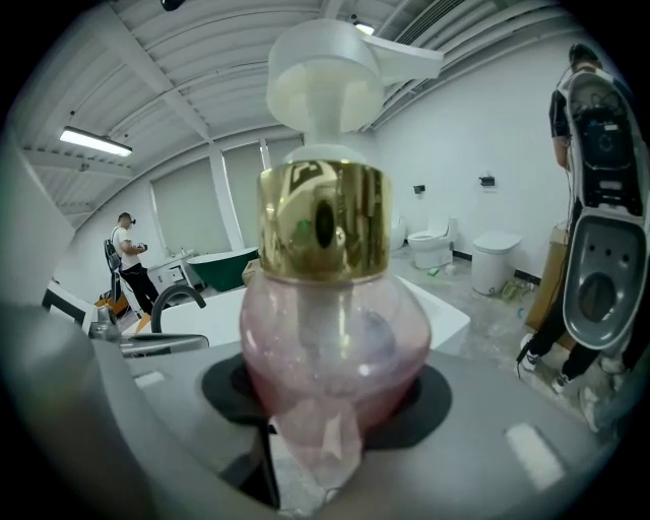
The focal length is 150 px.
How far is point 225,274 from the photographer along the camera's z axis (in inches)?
88.54

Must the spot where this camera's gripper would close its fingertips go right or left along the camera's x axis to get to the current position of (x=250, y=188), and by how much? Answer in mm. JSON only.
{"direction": "left", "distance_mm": 1487}

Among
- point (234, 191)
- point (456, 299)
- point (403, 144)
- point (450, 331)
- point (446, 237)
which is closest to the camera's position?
point (450, 331)

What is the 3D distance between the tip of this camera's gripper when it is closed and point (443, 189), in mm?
2723

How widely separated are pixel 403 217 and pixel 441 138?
159.0 cm

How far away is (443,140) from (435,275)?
1915 millimetres

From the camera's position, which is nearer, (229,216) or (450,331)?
(450,331)

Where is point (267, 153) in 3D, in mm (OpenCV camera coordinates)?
(-1137, -2059, 2545)

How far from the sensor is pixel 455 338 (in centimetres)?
32.5

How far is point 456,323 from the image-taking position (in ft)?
1.139

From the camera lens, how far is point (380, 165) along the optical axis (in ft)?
9.803

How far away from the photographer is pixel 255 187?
8.924 ft

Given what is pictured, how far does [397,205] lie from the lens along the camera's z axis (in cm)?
292.8

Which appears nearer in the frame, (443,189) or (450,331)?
(450,331)

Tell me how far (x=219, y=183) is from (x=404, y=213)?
3.645 metres

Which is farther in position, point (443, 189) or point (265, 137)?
point (265, 137)

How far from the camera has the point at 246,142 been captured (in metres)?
2.339

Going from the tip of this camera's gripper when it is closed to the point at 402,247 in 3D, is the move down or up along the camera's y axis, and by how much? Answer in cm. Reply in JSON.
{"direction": "up", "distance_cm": 29.1}

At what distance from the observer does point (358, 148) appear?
112.79 inches

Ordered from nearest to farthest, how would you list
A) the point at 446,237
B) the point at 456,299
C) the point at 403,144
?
the point at 456,299, the point at 446,237, the point at 403,144

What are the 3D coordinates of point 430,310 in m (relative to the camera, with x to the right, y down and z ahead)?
(0.367, 0.179, 0.469)

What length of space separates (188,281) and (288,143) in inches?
128.83

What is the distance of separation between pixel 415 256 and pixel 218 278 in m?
3.012

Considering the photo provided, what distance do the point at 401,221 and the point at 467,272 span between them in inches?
57.59

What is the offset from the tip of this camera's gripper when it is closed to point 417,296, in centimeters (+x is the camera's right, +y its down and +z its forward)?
(36.6, 9.0, 43.5)

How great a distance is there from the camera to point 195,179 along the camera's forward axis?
7.533 feet

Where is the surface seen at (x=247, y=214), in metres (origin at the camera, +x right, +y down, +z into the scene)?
(-1.573, -0.895, 2.816)
